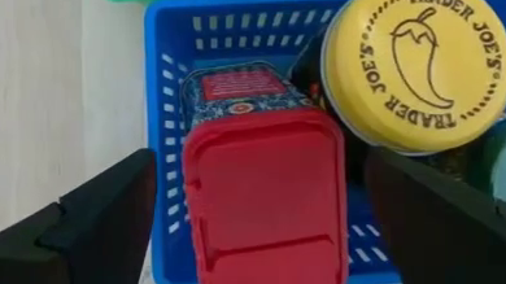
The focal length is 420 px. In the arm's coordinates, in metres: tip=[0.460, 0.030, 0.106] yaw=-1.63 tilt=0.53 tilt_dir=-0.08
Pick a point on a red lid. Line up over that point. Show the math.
Red lid: at (264, 156)
Going straight down, the gripper lands at: (256, 162)
Offset right in the image: about 0.002 m
Offset up in the image: about 0.002 m
Image right, in the arm's axes = (cos(yaw), sin(yaw)) = (cos(-1.63), sin(-1.63)) = (-0.059, -0.998)
Image up, in the arm's axes = (-sin(yaw), cos(yaw)) = (0.998, -0.059)
Move = offset right * image right + offset up * image up = 0.002 * (-0.059, -0.998) + 0.002 * (0.998, -0.059) = (0.002, -0.002) m
Target = tip + move = (0.460, 0.030) + (0.002, -0.002) = (0.462, 0.028) m
Length of the move = sqrt(0.002^2 + (-0.002)^2) = 0.003 m
Lined up already (within 0.02 m)? 0.003 < 0.02, so yes
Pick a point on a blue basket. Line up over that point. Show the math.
Blue basket: at (209, 31)
Going straight down, the gripper lands at: (256, 162)
Offset right in the image: about -0.014 m
Offset up in the image: about 0.057 m
Image right, in the arm's axes = (cos(yaw), sin(yaw)) = (cos(-1.63), sin(-1.63)) = (-0.059, -0.998)
Image up, in the arm's axes = (-sin(yaw), cos(yaw)) = (0.998, -0.059)
Move = offset right * image right + offset up * image up = -0.014 * (-0.059, -0.998) + 0.057 * (0.998, -0.059) = (0.058, 0.011) m
Target = tip + move = (0.460, 0.030) + (0.058, 0.011) = (0.518, 0.041) m
Length of the move = sqrt(0.058^2 + 0.011^2) = 0.059 m
Lined up already (within 0.02 m)? 0.059 >= 0.02, so no
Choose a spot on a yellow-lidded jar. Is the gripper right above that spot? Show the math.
Yellow-lidded jar: at (417, 56)
Going straight down, the gripper lands at: (256, 162)
Offset right in the image: about 0.042 m
Offset up in the image: about 0.027 m
Image right, in the arm's axes = (cos(yaw), sin(yaw)) = (cos(-1.63), sin(-1.63)) = (-0.059, -0.998)
Image up, in the arm's axes = (-sin(yaw), cos(yaw)) = (0.998, -0.059)
Move = offset right * image right + offset up * image up = 0.042 * (-0.059, -0.998) + 0.027 * (0.998, -0.059) = (0.024, -0.044) m
Target = tip + move = (0.460, 0.030) + (0.024, -0.044) = (0.484, -0.014) m
Length of the move = sqrt(0.024^2 + (-0.044)^2) = 0.050 m
Lined up (within 0.02 m)? 0.050 >= 0.02, so no
